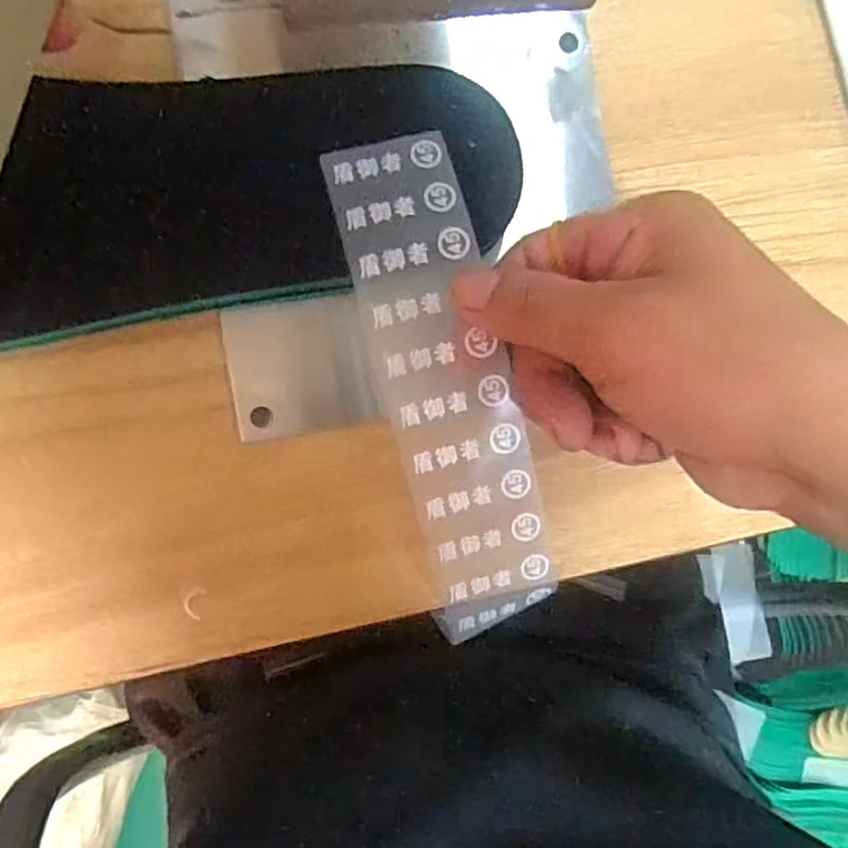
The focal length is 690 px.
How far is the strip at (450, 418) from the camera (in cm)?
23.0
